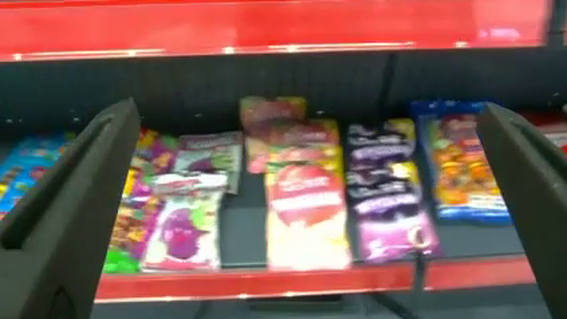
Q1. From the camera's point of view, which is nearer: the point at 554,168 or the point at 433,168? Reply in plain English.
A1. The point at 554,168 is in front.

Q2. Which has the lower depth value, the point at 451,111 or the point at 520,195? Reply in plain English.
A2. the point at 520,195

Q3. Please compare the point at 362,268 and the point at 94,233 and say which is nearer to the camera. Reply in plain English.
A3. The point at 94,233 is closest.

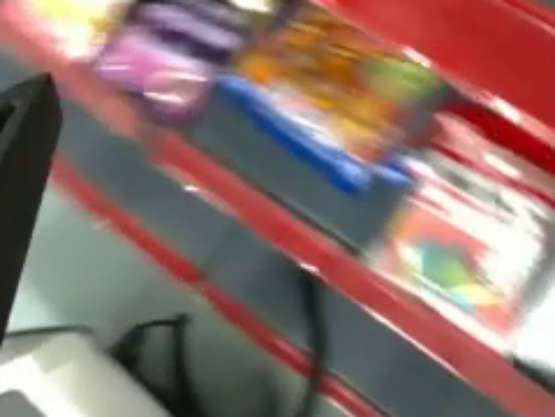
Q4. From the camera's point of view, which is nearer: the point at 216,364 or the point at 424,119? Reply in plain English.
A4. The point at 424,119 is in front.

Q5. Which has the lower depth value, the point at 144,59 or the point at 313,408? Reply in plain English.
A5. the point at 144,59

Q6. Please compare the point at 486,184 and the point at 174,353 and say which is nearer to the camera. Reply in plain English.
A6. The point at 486,184 is closest.

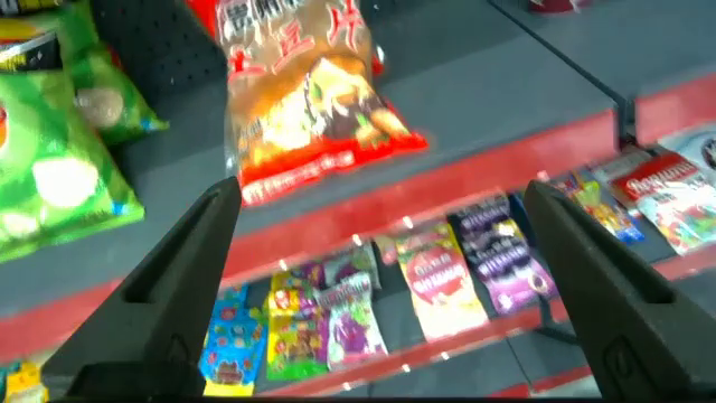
Q7. From the camera's point of view, which is nearer: the point at 544,46 or the point at 357,228? Reply in plain English.
A7. The point at 357,228 is in front.

Q8. Which has the lower depth value, the point at 204,278 or the point at 669,88? Reply in plain English.
A8. the point at 204,278

Q9. Please compare the point at 114,237 and the point at 389,357 and say which is nearer to the camera. Reply in plain English.
A9. The point at 114,237 is closest.

